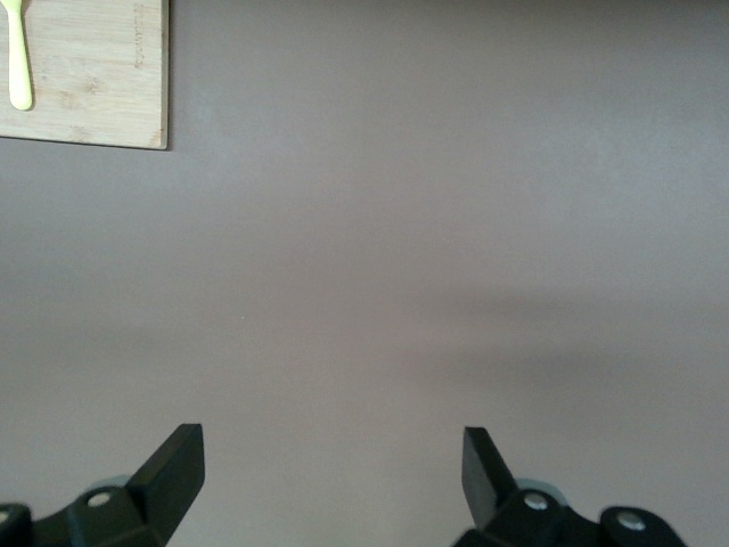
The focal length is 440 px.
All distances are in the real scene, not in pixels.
For the log: distance between point (x=361, y=67) and point (x=699, y=313)? Reply in plain English. 536 mm or so.
Find the distance between point (x=361, y=67) and the camera. Reply in plain English. Roughly 521 mm from the viewpoint.
Find the distance between point (x=206, y=261) and the camera. Reply in plain English. About 561 mm from the camera.
